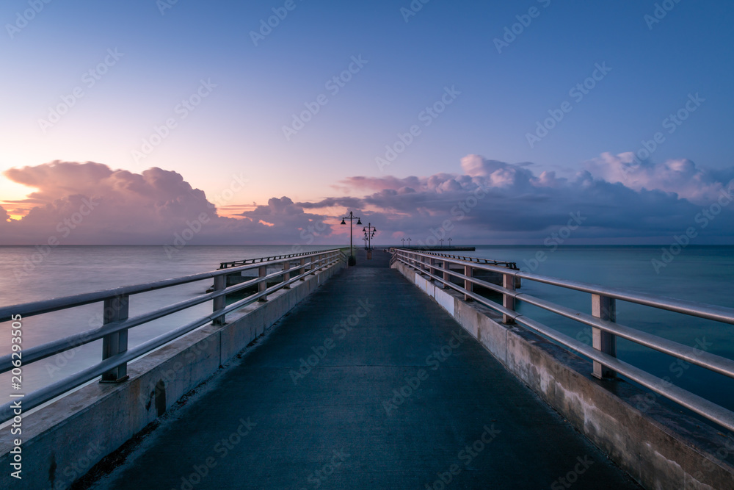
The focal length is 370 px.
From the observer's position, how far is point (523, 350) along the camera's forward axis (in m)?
4.66

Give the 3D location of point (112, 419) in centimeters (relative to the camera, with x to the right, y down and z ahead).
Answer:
(-208, 143, 306)

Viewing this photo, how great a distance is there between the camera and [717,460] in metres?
2.18

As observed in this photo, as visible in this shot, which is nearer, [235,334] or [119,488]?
[119,488]

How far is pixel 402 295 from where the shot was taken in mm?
12672

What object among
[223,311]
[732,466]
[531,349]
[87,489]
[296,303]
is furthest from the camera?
[296,303]

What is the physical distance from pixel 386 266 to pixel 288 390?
95.4 feet

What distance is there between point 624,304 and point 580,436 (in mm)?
30020

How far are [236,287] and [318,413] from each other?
114 inches

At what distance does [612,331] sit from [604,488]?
116 cm

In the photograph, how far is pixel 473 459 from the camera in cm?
305

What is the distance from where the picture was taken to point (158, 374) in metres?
3.73

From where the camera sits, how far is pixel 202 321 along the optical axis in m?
5.05

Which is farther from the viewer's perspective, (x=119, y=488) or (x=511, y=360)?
(x=511, y=360)

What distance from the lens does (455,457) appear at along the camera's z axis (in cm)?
307

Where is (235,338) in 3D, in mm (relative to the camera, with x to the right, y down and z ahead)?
(-2044, 1454, 5832)

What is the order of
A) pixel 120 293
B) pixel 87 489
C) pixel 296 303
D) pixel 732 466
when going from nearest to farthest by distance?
pixel 732 466 < pixel 87 489 < pixel 120 293 < pixel 296 303

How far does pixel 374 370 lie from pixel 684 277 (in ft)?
244

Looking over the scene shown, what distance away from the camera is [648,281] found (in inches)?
2044

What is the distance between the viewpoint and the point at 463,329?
7.46 m

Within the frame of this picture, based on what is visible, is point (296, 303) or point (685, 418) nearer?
point (685, 418)

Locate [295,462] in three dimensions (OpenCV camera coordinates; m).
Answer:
(-0.57, 1.74, 2.99)

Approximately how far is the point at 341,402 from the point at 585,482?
2322mm
